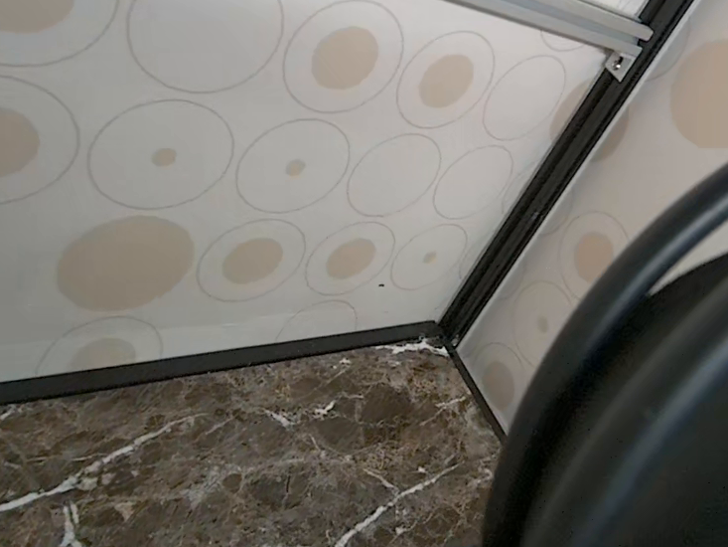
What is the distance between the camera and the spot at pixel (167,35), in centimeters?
48.0cm
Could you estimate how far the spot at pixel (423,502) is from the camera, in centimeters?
68.9cm
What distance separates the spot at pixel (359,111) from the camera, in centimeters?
59.6cm
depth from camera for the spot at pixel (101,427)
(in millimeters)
626mm
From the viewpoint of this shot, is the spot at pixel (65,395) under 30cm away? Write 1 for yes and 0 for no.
0
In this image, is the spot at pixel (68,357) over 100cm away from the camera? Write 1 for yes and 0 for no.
0
